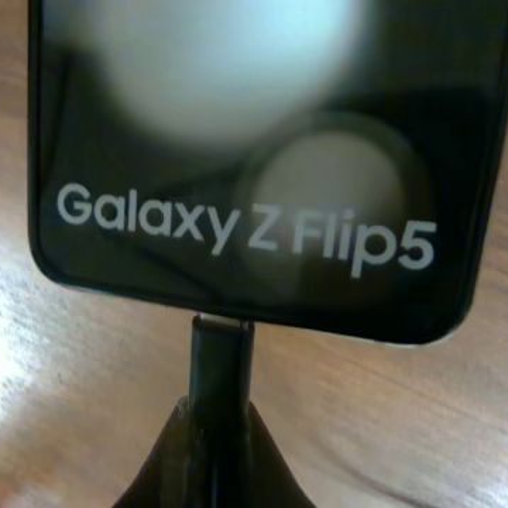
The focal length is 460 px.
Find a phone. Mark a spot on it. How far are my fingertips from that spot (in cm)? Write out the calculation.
Where the fingertips would meet: pixel (222, 421), depth ≈ 9.5 cm
Phone: pixel (265, 133), depth ≈ 6.5 cm
Ahead = object depth - fingertip depth = 6.5 - 9.5 = -3.0 cm
Right of the fingertips ≈ 0.6 cm
Down from the fingertips ≈ -5.2 cm
Straight-line distance = sqrt(ahead^2 + right^2 + down^2) = sqrt((-3.0)^2 + 0.6^2 + (-5.2)^2) = 6.0 cm
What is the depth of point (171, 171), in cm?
6.9
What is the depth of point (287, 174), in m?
0.065
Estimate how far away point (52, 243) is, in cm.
7.6
